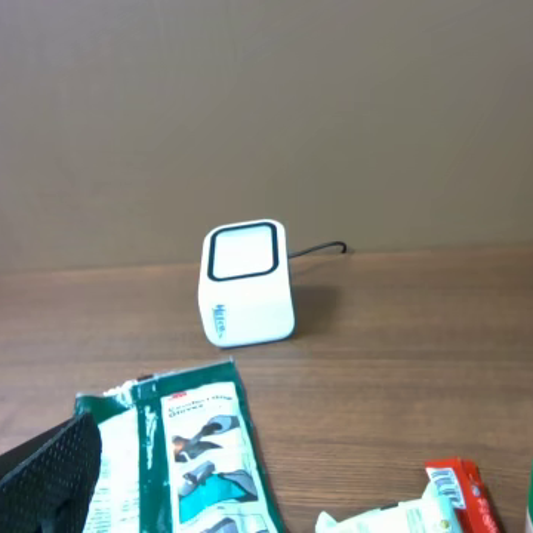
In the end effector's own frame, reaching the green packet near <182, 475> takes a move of 0.099 metres left, 0.186 metres down and 0.157 metres forward.
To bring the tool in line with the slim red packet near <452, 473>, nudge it right.
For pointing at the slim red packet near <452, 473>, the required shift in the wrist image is down.
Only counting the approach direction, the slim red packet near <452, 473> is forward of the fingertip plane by 0.143 metres.
